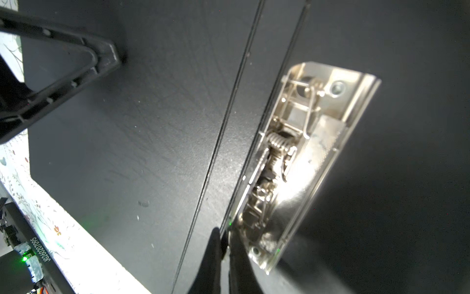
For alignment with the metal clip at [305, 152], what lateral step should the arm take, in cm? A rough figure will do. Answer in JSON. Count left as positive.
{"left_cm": -4}
